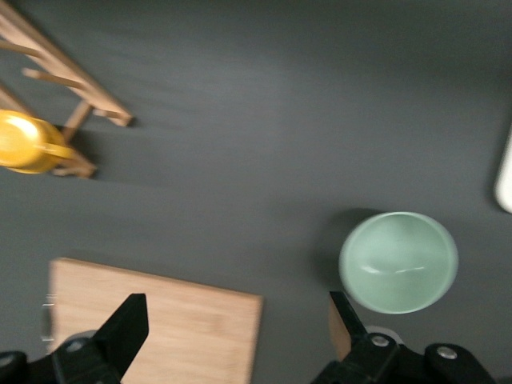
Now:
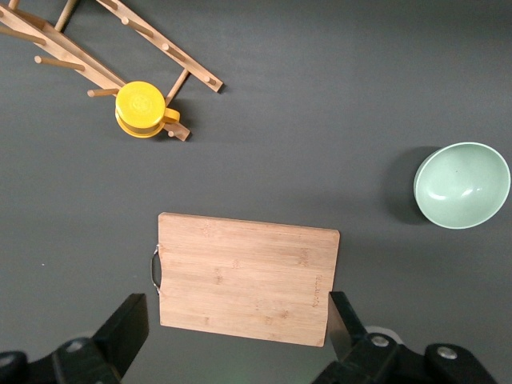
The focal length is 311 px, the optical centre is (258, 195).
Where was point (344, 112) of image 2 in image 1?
[269, 161]
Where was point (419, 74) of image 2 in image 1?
[357, 124]
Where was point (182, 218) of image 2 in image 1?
[81, 266]
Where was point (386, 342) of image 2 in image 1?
on the gripper
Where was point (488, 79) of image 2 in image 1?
[435, 137]
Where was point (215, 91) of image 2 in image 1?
[123, 125]
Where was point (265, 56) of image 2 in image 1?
[181, 90]
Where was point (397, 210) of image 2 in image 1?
[328, 278]
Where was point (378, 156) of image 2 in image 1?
[307, 215]
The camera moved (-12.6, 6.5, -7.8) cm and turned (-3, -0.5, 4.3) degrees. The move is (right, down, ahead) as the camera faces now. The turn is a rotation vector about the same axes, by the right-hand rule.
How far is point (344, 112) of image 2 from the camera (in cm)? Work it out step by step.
In image 1: (269, 161)
Lens distortion: small
Corrected for the turn = (269, 161) rotated by (3, 0.5, -4.3) degrees = (269, 144)
Shift in x = 269 − 344 = -75 px
Pixels from centre = 269 − 258 = 11 px
Depth = (focal length × move right − pixels from centre × move ahead) ÷ shift = (311 × (-12.6) − 11 × (-7.8)) ÷ (-75) = (-3918.6 − (-85.8)) ÷ (-75) = -3832.8 ÷ (-75) = 51.1 cm
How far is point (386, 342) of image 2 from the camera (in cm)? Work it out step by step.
In image 1: it moves with the camera, so can't triangulate
Depth ≈ 10.3 cm
